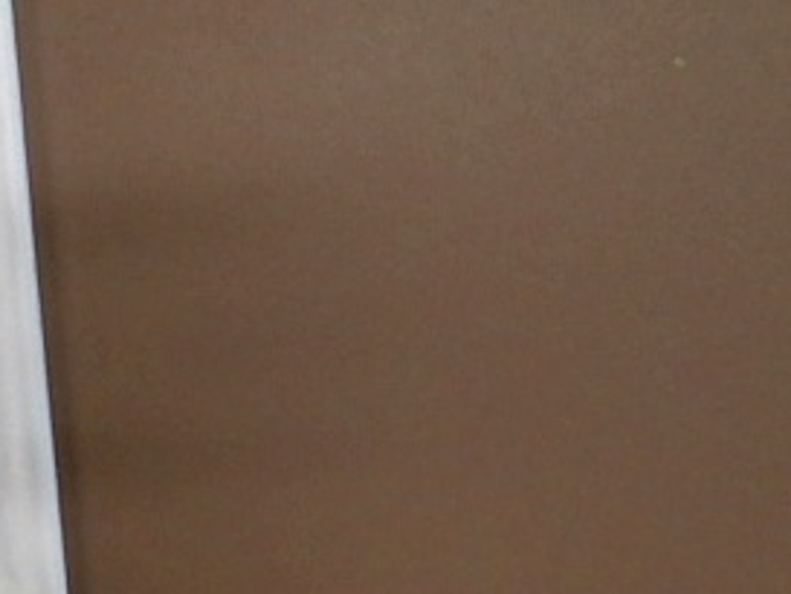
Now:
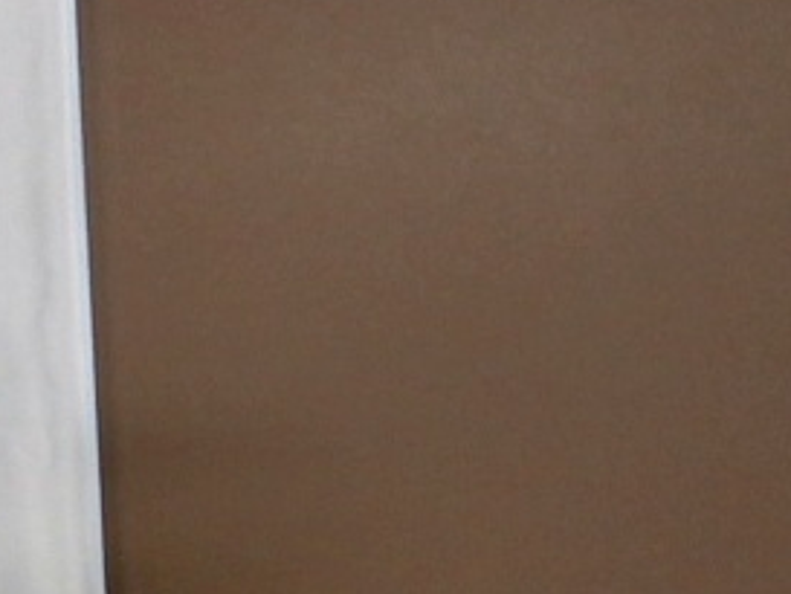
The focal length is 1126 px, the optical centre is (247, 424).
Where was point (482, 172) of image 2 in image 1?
[514, 333]
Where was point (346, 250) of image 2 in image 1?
[353, 424]
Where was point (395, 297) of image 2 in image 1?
[411, 475]
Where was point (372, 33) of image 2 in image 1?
[383, 172]
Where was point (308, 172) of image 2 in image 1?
[308, 335]
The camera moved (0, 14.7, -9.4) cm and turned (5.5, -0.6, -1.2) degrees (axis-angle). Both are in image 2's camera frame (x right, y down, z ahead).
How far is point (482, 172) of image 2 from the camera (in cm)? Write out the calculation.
Match in image 1: (514, 333)
Lens distortion: small
Without the rotation = (514, 333) rotated by (-5.5, 0.6, 1.2) degrees = (526, 447)
Parallax in y = 447 − 172 = 275 px
Pixels from centre = 447 − 424 = 23 px
Depth = (focal length × move down − pixels from centre × move ahead) ÷ parallax = (1126 × 14.7 − 23 × (-9.4)) ÷ 275 = (16552.2 − (-216.2)) ÷ 275 = 16768.4 ÷ 275 = 61.0 cm
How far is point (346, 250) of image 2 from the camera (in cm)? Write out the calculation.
Match in image 1: (353, 424)
Lens distortion: small
Without the rotation = (353, 424) rotated by (-5.5, 0.6, 1.2) degrees = (364, 535)
Parallax in y = 535 − 250 = 285 px
Pixels from centre = 535 − 424 = 111 px
Depth = (focal length × move down − pixels from centre × move ahead) ÷ parallax = (1126 × 14.7 − 111 × (-9.4)) ÷ 285 = (16552.2 − (-1043.4)) ÷ 285 = 17595.6 ÷ 285 = 61.7 cm
